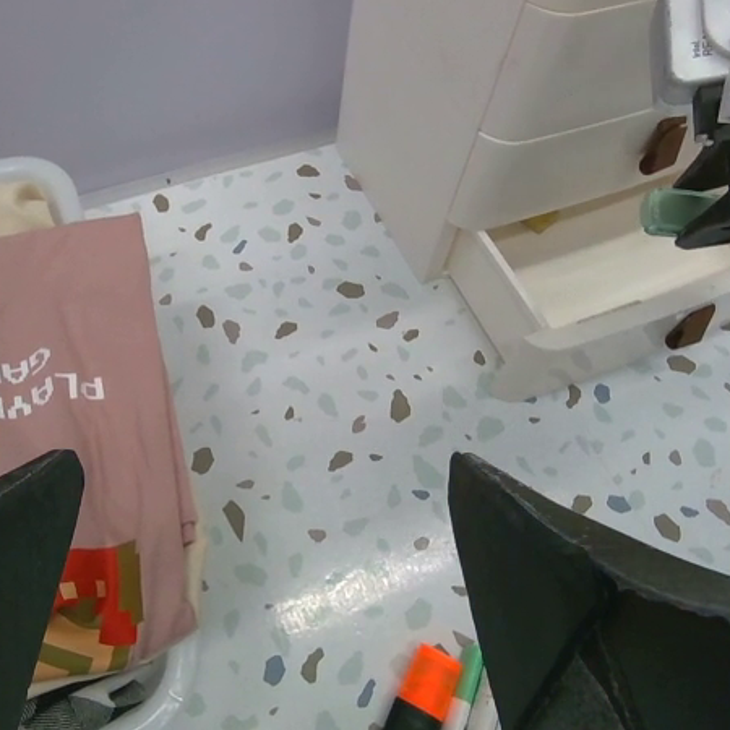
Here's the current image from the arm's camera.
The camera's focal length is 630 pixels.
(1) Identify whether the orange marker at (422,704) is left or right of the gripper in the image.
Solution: right
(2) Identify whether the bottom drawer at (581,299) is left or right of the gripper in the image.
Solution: right
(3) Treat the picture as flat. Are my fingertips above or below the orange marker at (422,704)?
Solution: above
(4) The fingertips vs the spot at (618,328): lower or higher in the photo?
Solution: lower
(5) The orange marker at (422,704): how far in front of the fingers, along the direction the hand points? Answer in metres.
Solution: 0.007 metres
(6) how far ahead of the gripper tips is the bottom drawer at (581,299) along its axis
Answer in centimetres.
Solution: 28.1 centimetres
